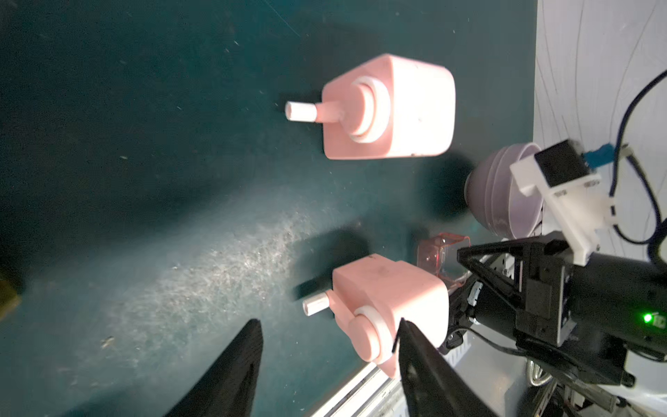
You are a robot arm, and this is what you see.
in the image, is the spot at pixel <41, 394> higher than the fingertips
No.
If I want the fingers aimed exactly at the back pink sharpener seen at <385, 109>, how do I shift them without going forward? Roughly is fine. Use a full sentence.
To center the back pink sharpener seen at <385, 109> on the tool axis, the gripper moves 3cm right and 7cm up.
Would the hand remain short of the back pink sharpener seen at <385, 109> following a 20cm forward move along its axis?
No.
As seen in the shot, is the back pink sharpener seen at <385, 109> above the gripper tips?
Yes.
